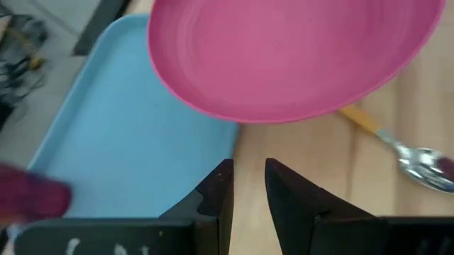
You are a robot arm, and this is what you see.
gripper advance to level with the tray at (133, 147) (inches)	9.7
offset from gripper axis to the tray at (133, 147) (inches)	6.6 left, 3.9 down
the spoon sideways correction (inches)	7.7 right
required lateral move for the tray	left
